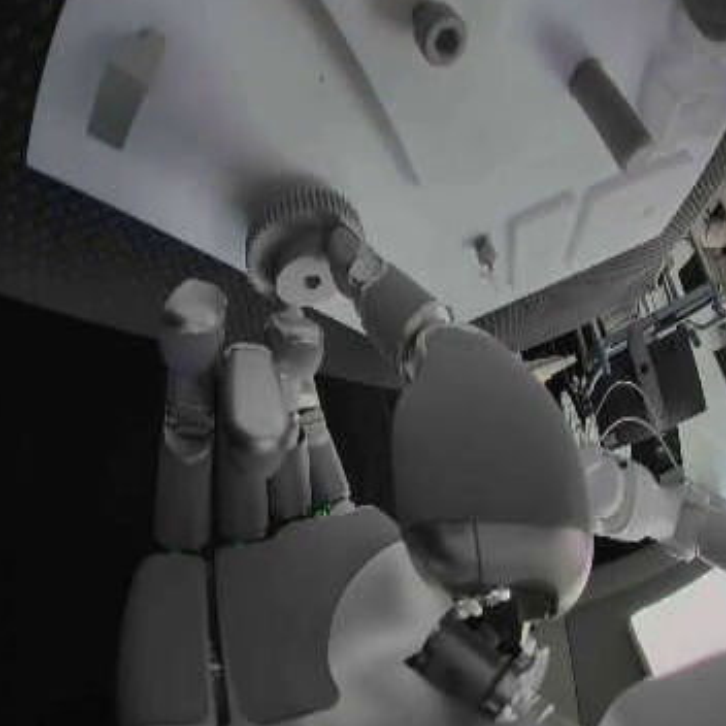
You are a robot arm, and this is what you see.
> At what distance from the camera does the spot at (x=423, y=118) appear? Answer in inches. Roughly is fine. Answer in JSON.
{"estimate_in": 3}
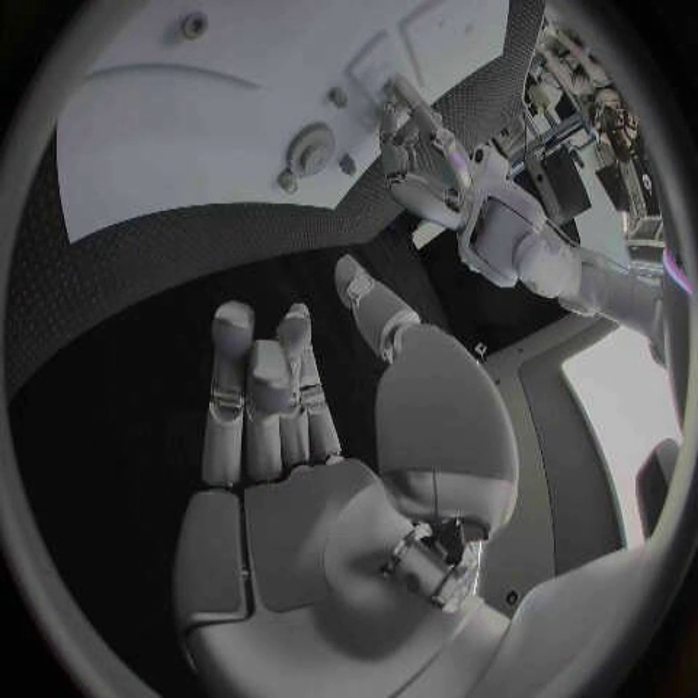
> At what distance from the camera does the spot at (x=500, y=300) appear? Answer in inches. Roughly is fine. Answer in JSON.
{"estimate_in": 86}
